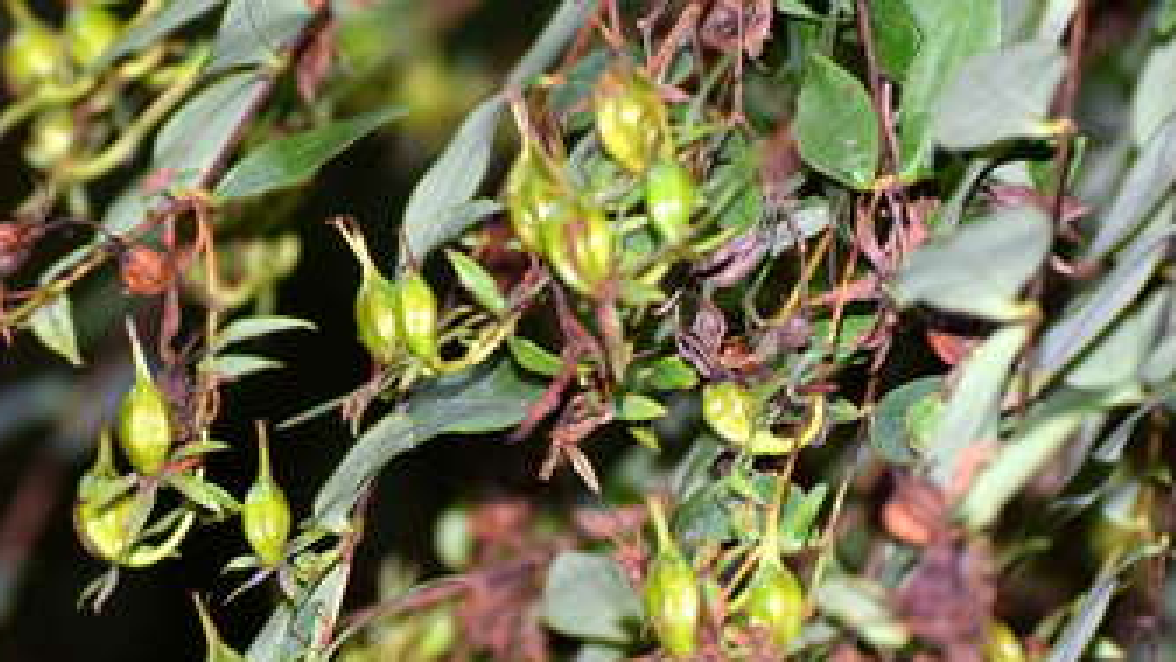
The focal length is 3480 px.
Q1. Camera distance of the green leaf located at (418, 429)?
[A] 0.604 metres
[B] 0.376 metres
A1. [B] 0.376 metres

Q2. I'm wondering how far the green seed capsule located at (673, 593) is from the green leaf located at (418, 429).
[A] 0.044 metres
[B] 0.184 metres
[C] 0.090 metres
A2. [A] 0.044 metres

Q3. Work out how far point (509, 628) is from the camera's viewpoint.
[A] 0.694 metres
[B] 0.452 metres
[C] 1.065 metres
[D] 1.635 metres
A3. [B] 0.452 metres

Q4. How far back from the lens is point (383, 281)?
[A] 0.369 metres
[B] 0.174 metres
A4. [A] 0.369 metres

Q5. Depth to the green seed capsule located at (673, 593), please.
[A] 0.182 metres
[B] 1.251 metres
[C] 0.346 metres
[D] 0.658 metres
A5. [C] 0.346 metres

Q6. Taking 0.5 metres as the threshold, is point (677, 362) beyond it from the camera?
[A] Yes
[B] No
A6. [B] No

